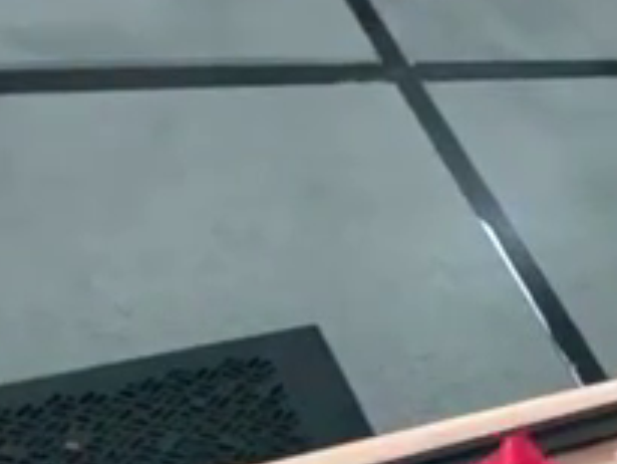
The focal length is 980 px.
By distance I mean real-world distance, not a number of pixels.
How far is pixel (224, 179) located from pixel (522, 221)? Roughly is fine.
roughly 0.7 meters
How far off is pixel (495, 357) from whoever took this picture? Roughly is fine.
1.8 meters, roughly.
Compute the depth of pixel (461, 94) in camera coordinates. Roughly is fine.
Estimated at 2.4 meters.
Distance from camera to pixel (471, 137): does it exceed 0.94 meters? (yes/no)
Yes
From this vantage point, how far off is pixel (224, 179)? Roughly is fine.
Pixel (224, 179) sits about 2.0 meters away.
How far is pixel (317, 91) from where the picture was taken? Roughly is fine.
I'd estimate 2.3 meters.
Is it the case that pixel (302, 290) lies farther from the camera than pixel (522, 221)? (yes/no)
No
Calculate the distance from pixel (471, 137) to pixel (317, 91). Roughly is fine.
Just about 0.4 meters.
